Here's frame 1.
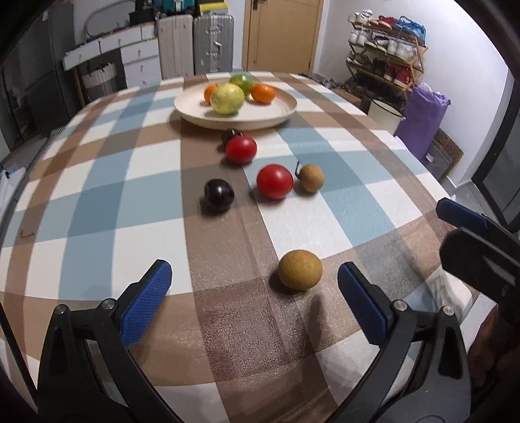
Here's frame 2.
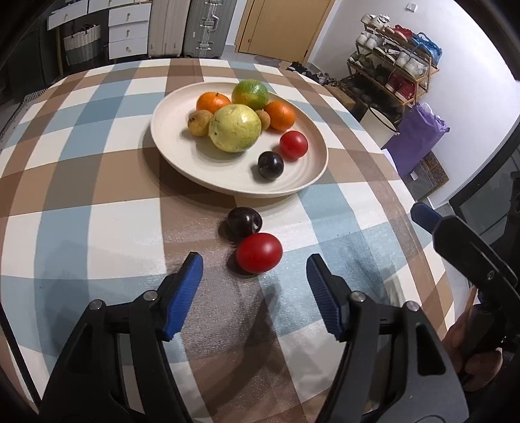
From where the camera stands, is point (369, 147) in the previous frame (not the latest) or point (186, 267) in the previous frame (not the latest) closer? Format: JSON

{"result": "point (186, 267) in the previous frame (not the latest)"}

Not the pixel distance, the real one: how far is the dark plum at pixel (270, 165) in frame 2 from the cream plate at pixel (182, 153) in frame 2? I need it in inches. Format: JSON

{"result_in": 4.0}

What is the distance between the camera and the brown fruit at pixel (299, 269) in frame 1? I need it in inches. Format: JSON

{"result_in": 5.4}

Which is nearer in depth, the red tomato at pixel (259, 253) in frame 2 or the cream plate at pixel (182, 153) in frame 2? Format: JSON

{"result": "red tomato"}

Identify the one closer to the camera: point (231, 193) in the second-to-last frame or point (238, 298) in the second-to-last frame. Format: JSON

{"result": "point (238, 298) in the second-to-last frame"}

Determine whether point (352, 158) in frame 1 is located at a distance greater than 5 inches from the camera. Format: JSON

{"result": true}

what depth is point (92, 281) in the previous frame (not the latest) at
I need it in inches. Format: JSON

{"result_in": 5.2}

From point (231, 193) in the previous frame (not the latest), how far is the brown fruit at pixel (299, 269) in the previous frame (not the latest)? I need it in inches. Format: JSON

{"result_in": 3.8}

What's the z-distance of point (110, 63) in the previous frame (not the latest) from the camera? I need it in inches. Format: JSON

{"result_in": 57.5}

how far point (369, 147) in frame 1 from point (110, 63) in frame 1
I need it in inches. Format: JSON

{"result_in": 108.9}

